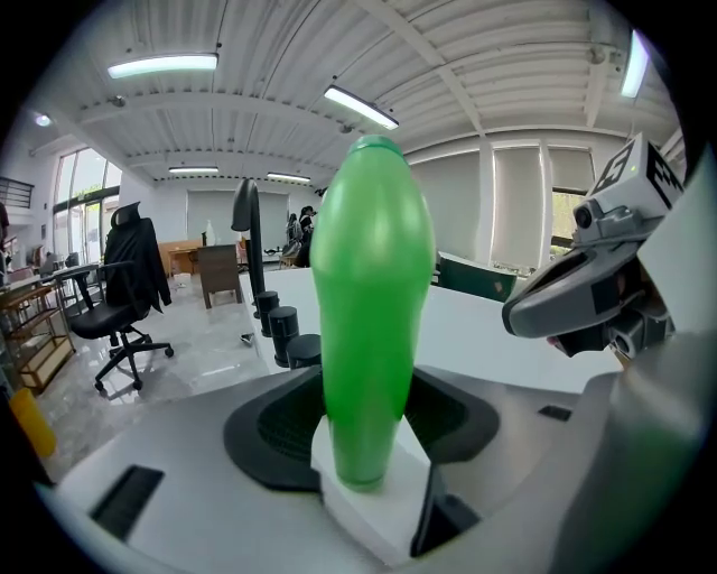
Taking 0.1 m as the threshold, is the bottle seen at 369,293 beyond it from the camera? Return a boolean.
False

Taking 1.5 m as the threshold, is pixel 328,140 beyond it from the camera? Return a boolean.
True

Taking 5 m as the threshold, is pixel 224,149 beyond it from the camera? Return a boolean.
False

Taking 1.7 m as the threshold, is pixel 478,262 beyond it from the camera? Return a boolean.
True

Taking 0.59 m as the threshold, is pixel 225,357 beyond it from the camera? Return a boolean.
True

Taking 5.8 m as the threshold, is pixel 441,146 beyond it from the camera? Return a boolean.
False

